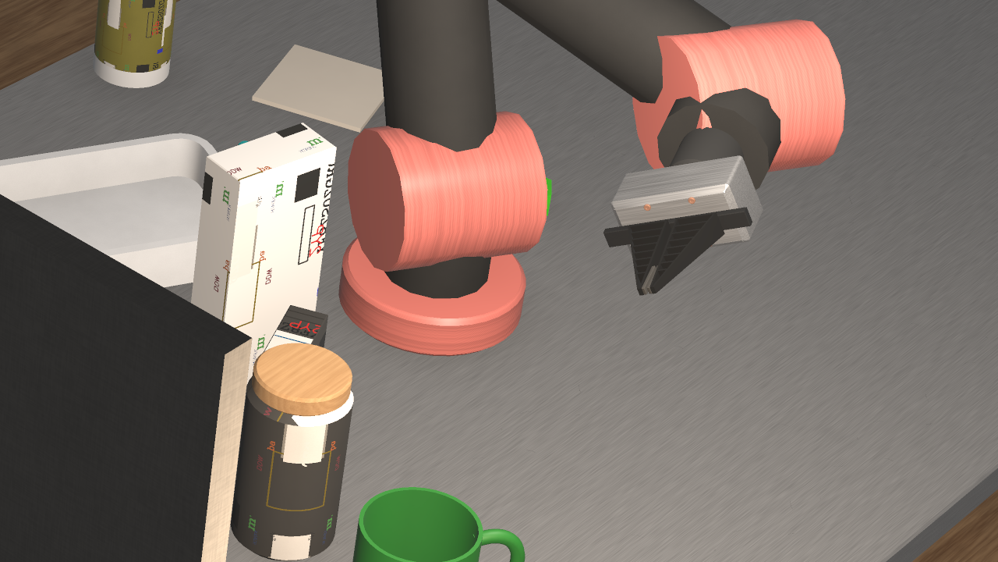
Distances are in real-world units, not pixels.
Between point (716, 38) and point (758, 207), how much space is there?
0.15 metres

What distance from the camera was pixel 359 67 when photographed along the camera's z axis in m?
3.10

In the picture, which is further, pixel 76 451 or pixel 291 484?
pixel 291 484

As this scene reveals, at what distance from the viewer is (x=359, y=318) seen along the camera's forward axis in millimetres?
2782

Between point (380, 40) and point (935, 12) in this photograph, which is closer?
point (380, 40)

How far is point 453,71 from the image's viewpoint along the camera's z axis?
107.02 inches

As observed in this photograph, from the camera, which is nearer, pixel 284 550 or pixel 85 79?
pixel 284 550

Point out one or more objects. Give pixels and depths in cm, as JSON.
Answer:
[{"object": "tile", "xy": [323, 88], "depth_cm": 306.4}, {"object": "box", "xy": [263, 231], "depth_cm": 263.5}]

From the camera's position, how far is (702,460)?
2.71 metres

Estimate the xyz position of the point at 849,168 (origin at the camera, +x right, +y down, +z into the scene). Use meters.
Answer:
(0.294, -0.094, 3.079)

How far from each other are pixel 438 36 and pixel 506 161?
107 mm

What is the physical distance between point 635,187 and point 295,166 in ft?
0.82

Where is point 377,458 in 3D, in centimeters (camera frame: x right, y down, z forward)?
(-8.8, 12.9, 266.1)

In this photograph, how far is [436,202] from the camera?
2710 mm

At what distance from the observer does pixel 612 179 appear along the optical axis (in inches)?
118.74

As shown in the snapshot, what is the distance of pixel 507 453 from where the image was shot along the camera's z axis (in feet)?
8.81

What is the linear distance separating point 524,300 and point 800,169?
13.14 inches

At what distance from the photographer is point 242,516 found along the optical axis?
2.54 m
